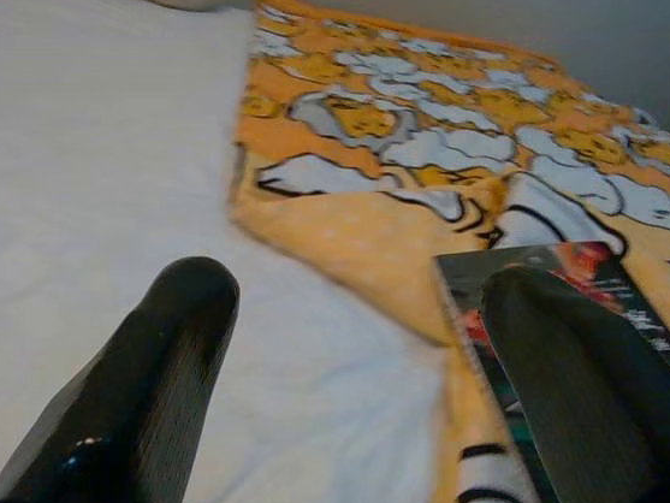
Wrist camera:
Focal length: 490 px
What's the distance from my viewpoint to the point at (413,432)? 26.4 cm
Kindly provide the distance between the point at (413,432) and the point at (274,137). 34.7 cm
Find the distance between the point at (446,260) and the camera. 34.1 cm
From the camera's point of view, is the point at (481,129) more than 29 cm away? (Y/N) Y
